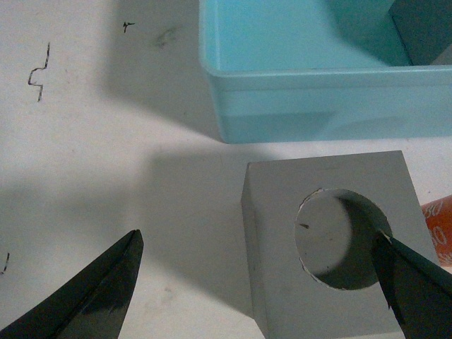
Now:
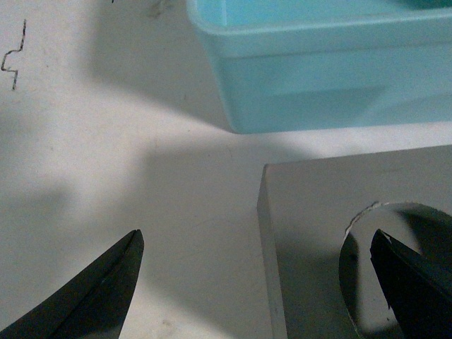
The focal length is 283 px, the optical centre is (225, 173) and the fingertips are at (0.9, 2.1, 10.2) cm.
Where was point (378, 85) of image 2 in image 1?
[331, 111]
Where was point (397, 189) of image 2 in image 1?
[334, 180]
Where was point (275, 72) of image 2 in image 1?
[257, 101]
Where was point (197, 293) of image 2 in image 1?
[192, 266]
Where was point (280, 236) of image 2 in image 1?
[256, 210]
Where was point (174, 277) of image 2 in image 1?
[173, 255]
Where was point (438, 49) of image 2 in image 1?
[371, 90]
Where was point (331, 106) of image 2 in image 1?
[297, 124]
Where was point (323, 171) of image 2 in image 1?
[287, 167]
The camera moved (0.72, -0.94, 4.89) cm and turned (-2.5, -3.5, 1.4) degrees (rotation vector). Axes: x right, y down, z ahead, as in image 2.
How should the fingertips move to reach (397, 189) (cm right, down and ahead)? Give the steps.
In image 1: (334, 180)
Lens distortion: small
Corrected for the turn = (334, 180) rotated by (2.5, 3.5, -1.4) degrees = (354, 165)
Shift in x = 354 - 397 = -43 px
Pixels from centre = 354 - 225 = 129 px
Depth = (focal length × move right - pixels from centre × move ahead) / shift = (283 × 0.72 - 129 × 4.89) / (-43) = (203.76 - 630.81) / (-43) = -427.05 / (-43) = 9.9 cm
Right of the camera = (x - centre x) × depth / focal length = (397 - 225) × 9.9 / 283 = 6.0 cm
Down from the camera = (y - centre y) × depth / focal length = (189 - 173) × 9.9 / 283 = 0.6 cm
From the fingertips = (right, down, depth) - fingertips = (6.0, 0.6, 9.9) - (0.9, 2.1, 10.2) = (5.1, -1.5, -0.3) cm
Between the fingers? no
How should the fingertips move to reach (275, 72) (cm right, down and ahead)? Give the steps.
In image 1: (257, 101)
Lens distortion: small
Corrected for the turn = (257, 101) rotated by (2.5, 3.5, -1.4) degrees = (273, 86)
Shift in y = 86 - 72 = 14 px
Pixels from centre = 86 - 173 = -87 px
Depth = (focal length × move down - pixels from centre × move ahead) / shift = (283 × (-0.94) - (-87) × 4.89) / 14 = (-266.02 - (-425.43)) / 14 = 159.41 / 14 = 11.4 cm
Right of the camera = (x - centre x) × depth / focal length = (275 - 225) × 11.4 / 283 = 2.0 cm
Down from the camera = (y - centre y) × depth / focal length = (72 - 173) × 11.4 / 283 = -4.1 cm
From the fingertips = (right, down, depth) - fingertips = (2.0, -4.1, 11.4) - (0.9, 2.1, 10.2) = (1.1, -6.2, 1.2) cm
Between the fingers? no
